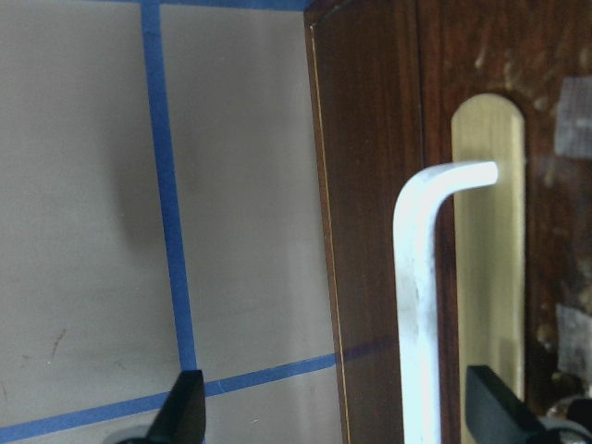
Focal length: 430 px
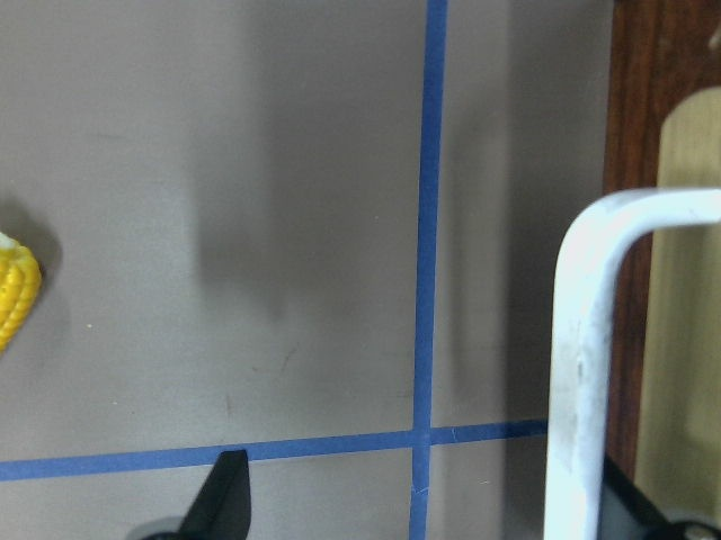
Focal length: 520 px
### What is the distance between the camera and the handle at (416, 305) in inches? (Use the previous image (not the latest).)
5.3 inches

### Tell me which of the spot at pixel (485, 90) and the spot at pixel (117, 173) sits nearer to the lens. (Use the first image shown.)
The spot at pixel (485, 90)

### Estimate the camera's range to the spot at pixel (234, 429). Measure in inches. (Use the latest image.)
10.3 inches

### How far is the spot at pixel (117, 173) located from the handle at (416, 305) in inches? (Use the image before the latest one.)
7.3 inches

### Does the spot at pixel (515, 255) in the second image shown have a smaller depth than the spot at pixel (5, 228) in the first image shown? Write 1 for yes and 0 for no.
0

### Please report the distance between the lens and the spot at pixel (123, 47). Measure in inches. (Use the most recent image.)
8.6 inches

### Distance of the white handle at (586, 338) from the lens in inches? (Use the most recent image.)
5.4 inches

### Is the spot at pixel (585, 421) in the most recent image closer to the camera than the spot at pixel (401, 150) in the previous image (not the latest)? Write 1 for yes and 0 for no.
1

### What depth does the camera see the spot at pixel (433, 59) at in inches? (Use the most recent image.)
9.6 inches

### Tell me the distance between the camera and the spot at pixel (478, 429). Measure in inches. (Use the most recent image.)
11.4 inches

